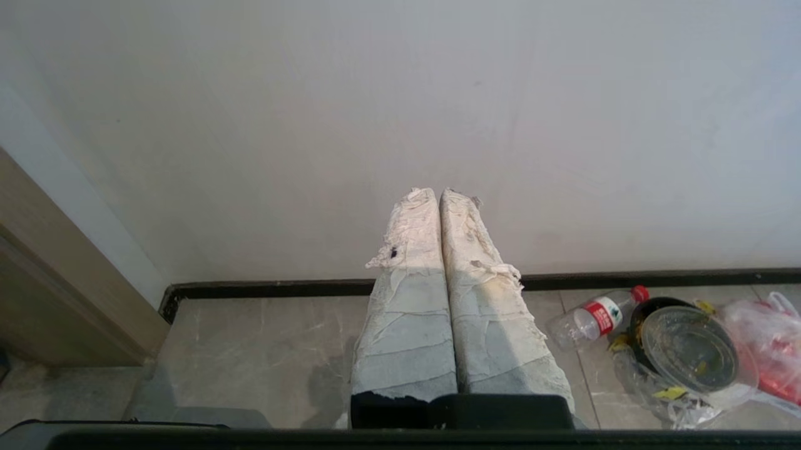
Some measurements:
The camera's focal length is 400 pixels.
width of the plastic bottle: 2.5 inches
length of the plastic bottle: 8.3 inches
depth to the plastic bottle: 29.7 inches
